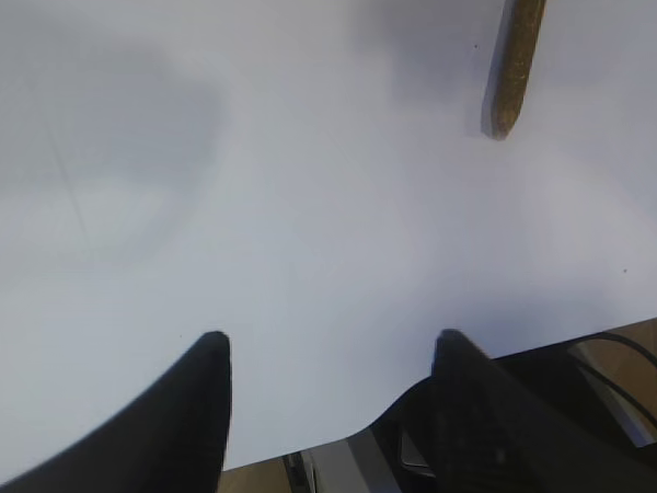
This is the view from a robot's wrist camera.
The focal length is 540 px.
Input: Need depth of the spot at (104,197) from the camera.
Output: Its depth is about 25.5 cm.
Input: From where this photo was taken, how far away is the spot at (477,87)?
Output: Maybe 27.5 cm.
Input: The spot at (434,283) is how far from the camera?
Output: The depth is 29.7 cm.
